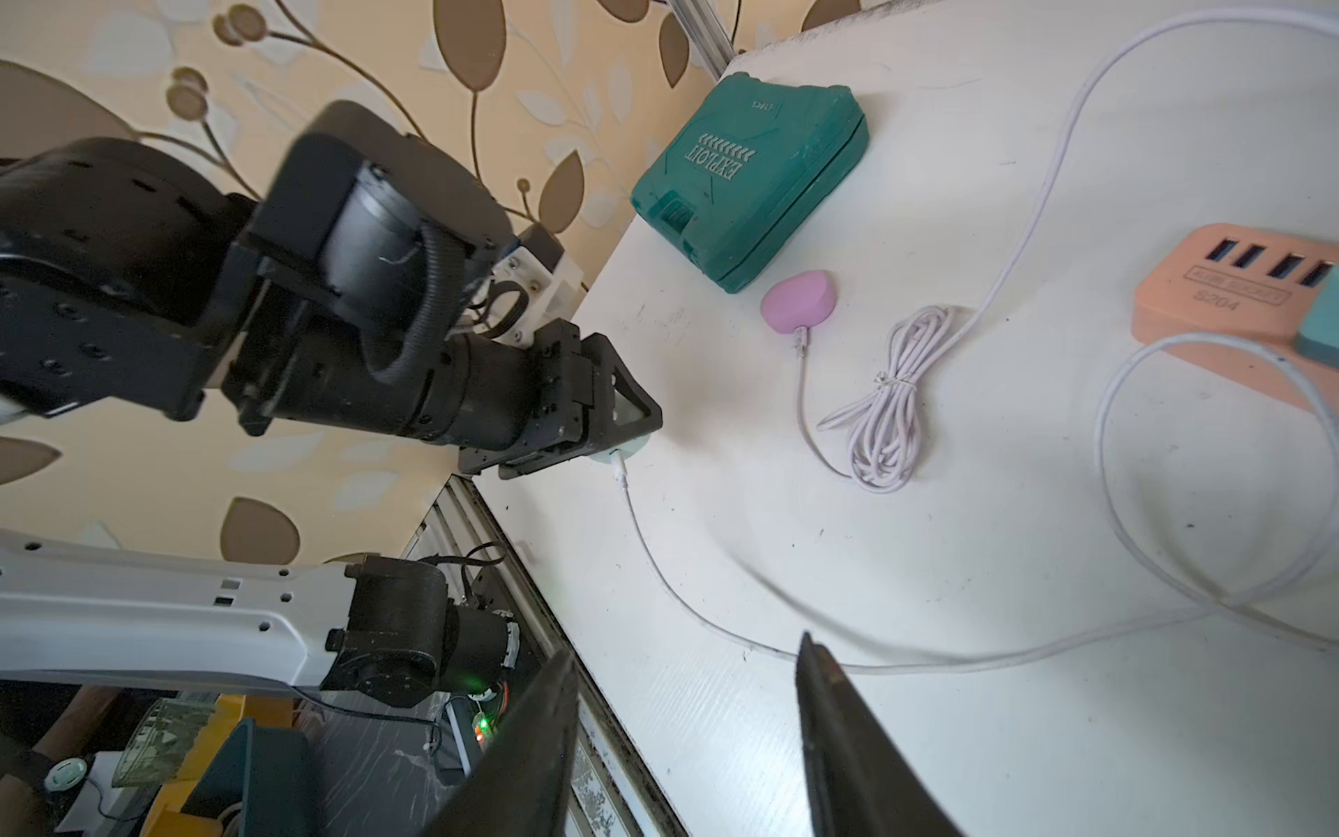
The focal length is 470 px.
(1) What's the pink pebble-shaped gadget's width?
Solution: About 2.3 inches
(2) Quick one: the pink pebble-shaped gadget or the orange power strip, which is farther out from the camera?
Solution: The pink pebble-shaped gadget
